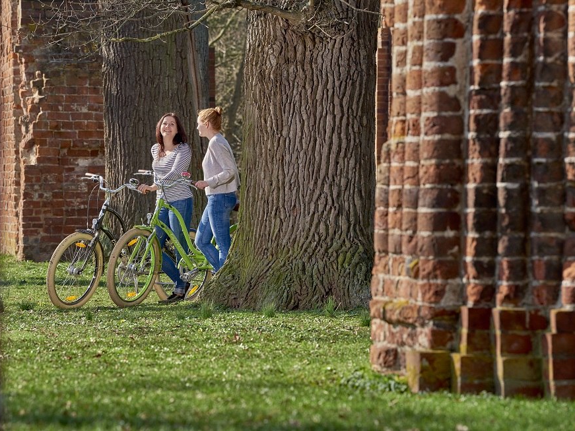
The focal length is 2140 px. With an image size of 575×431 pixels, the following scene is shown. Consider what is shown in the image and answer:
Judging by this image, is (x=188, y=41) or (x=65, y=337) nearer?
(x=65, y=337)

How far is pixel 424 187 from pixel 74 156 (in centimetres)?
2442

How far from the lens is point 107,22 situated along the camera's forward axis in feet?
101

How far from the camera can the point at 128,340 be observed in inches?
579

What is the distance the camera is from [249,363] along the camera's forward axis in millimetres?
12476

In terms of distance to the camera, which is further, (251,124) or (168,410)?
(251,124)

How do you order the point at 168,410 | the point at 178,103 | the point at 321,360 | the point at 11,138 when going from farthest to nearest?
the point at 11,138 → the point at 178,103 → the point at 321,360 → the point at 168,410

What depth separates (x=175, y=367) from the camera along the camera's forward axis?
1215 cm

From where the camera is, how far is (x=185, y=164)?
70.4 feet

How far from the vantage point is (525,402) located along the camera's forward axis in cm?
939

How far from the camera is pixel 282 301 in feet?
60.4

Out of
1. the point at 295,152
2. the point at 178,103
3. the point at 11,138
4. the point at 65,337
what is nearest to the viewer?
the point at 65,337

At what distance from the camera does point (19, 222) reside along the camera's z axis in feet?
115

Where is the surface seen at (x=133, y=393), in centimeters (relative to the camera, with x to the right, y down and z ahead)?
(-73, 84, 1004)

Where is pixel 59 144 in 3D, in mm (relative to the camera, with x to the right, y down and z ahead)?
(-3638, -1136, 34016)

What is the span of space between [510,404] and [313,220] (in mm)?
9611

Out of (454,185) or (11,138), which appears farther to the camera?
(11,138)

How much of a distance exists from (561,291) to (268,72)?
377 inches

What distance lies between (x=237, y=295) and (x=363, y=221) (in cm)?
130

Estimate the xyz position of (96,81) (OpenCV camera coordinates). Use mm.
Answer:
(-3043, -2130, 33956)

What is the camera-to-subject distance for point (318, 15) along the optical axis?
722 inches

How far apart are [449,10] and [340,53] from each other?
8.97 m

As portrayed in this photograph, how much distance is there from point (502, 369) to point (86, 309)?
10286mm
